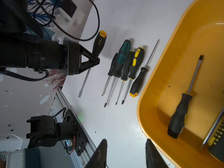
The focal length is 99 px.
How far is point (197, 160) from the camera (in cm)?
15.5
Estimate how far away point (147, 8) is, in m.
0.29
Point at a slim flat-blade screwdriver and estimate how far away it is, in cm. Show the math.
Location: (184, 103)
Edges: (171, 137), (203, 57)
Size in the image = √((203 − 171)² + (137 − 57)²) = 86 px
True size ≈ 15.2 cm
Depth = focal length × true size ÷ size in the image = 99 × 15.2 ÷ 86 = 17.5 cm
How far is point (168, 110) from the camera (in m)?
0.21
